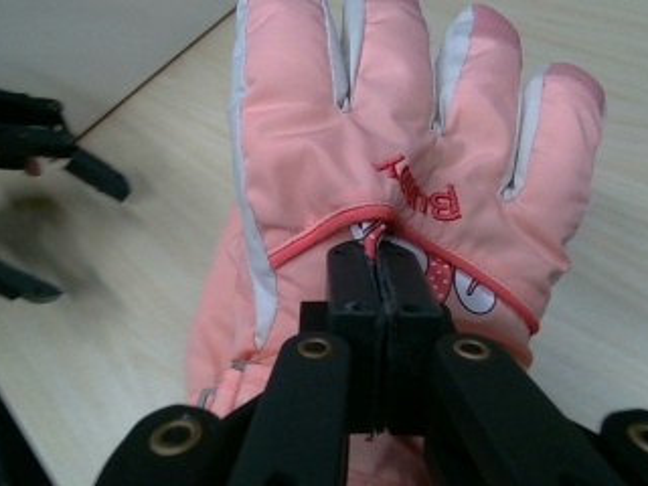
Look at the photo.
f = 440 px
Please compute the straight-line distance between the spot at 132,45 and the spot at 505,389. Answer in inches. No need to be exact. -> 15 inches
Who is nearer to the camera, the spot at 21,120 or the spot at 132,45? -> the spot at 21,120
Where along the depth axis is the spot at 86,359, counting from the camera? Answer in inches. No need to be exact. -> 10 inches
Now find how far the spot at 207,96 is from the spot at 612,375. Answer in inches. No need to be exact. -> 13 inches
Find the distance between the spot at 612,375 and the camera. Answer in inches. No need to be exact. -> 8 inches
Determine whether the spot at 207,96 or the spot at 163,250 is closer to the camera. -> the spot at 163,250
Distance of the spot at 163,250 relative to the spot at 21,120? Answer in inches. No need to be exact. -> 4 inches
